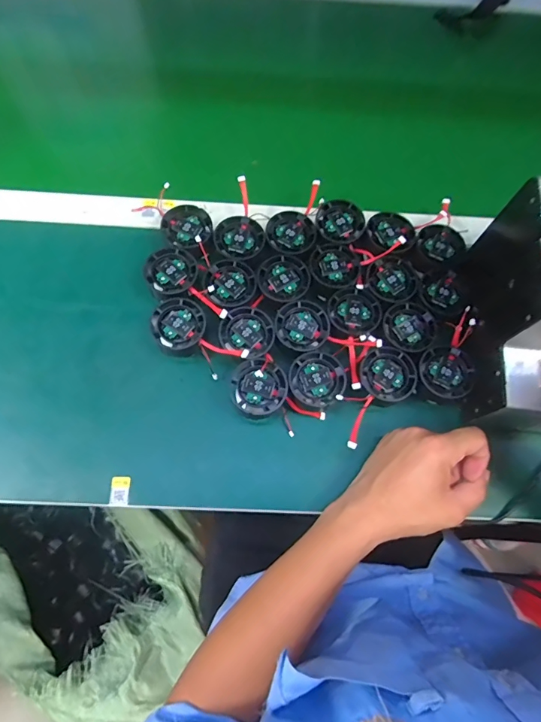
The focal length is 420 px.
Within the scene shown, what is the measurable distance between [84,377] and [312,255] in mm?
262

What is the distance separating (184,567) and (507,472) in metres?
0.572

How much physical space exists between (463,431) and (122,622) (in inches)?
27.94

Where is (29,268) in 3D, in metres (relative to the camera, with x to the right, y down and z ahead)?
(-0.263, -0.101, 0.458)

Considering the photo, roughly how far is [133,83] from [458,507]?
2.395m

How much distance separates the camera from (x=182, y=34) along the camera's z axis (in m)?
1.773

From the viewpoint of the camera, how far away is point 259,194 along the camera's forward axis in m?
1.917

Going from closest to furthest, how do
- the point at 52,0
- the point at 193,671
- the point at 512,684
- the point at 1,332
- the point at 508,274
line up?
the point at 512,684 → the point at 193,671 → the point at 508,274 → the point at 1,332 → the point at 52,0

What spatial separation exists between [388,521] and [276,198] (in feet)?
5.715

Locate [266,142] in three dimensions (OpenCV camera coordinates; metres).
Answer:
(-0.017, -0.892, 1.716)

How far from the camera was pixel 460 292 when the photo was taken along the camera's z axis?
43.1 centimetres

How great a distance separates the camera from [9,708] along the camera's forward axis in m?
0.918

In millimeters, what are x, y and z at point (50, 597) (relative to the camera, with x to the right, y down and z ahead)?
(-438, 471, 836)

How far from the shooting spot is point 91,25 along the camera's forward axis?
6.236 ft

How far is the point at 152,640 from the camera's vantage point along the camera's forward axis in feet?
2.436

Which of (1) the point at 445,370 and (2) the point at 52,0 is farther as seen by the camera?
(2) the point at 52,0

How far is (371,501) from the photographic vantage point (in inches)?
13.59

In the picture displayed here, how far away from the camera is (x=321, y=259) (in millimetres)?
439

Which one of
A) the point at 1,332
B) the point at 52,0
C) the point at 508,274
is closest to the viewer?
the point at 508,274

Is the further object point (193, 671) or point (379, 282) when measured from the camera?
point (379, 282)

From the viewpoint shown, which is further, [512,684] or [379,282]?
[379,282]

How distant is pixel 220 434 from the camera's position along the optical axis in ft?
1.417

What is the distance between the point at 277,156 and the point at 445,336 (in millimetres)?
1537
